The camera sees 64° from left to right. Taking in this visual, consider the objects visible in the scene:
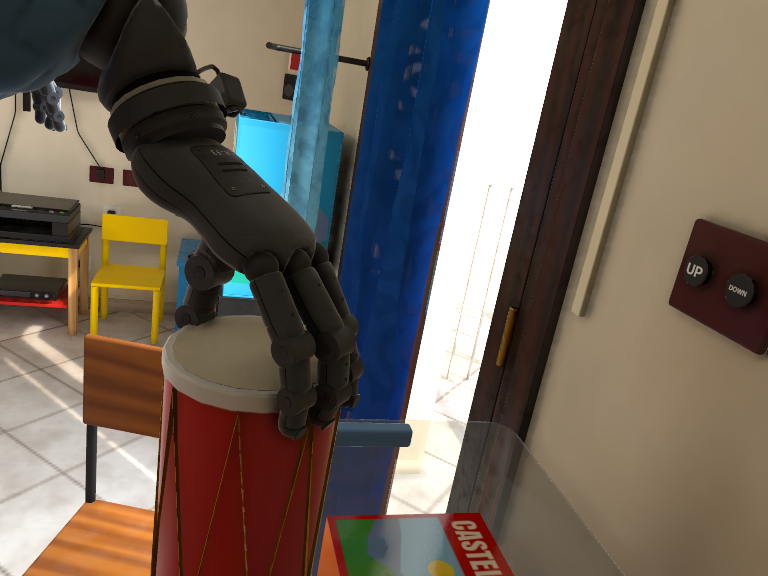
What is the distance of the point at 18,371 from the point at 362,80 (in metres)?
1.84

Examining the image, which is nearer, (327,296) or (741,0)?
(327,296)

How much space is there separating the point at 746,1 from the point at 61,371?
2715mm

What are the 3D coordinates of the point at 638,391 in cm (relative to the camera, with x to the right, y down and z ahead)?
(25.6, 10.4, 62.3)

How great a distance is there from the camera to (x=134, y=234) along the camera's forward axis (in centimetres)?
301.6

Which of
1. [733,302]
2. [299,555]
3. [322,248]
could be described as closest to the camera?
[322,248]

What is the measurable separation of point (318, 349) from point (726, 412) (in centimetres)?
37.7

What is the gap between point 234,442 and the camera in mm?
340

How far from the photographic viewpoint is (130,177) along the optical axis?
9.961 ft

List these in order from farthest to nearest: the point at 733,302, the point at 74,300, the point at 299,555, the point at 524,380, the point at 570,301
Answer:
the point at 74,300 → the point at 524,380 → the point at 570,301 → the point at 733,302 → the point at 299,555

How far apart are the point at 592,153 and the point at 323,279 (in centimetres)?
46.9

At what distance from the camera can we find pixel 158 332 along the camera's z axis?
10.156ft

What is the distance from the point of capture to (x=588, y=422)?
698 millimetres

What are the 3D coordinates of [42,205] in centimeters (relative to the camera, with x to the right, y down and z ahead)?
(-152.5, -36.9, 276.5)

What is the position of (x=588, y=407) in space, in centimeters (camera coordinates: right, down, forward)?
(23.1, 13.5, 70.0)

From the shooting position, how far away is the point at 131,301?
3247 mm

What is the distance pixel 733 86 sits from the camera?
53.7cm

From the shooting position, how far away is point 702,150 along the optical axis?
0.57 m

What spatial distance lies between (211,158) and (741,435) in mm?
459

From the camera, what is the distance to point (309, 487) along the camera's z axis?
0.37 m

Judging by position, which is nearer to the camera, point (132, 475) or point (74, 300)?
point (132, 475)

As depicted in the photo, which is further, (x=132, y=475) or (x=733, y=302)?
(x=132, y=475)
